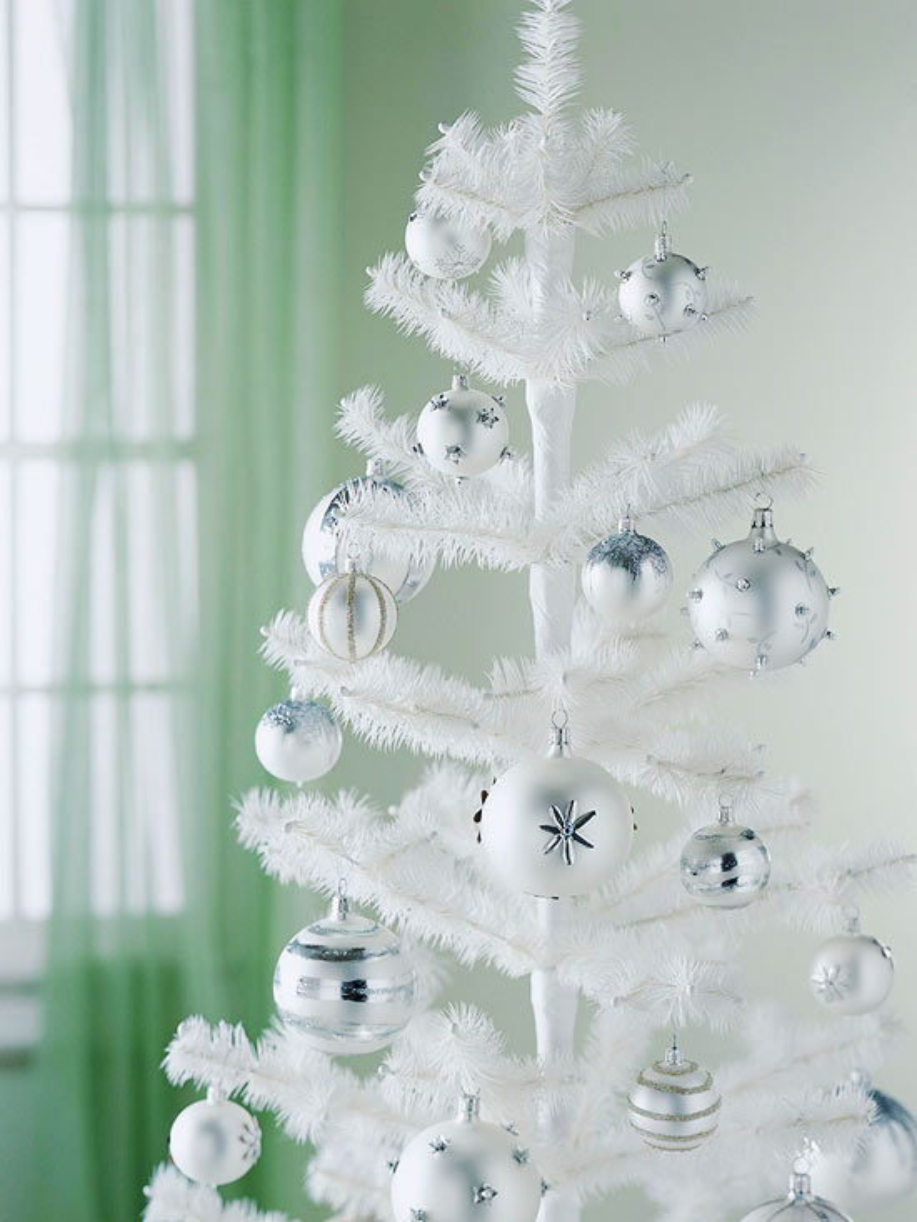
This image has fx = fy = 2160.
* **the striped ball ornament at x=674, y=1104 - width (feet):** 0.2
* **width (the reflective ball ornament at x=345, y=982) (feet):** 0.3
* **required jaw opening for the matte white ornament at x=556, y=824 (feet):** 0.3
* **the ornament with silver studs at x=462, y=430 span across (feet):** 0.2
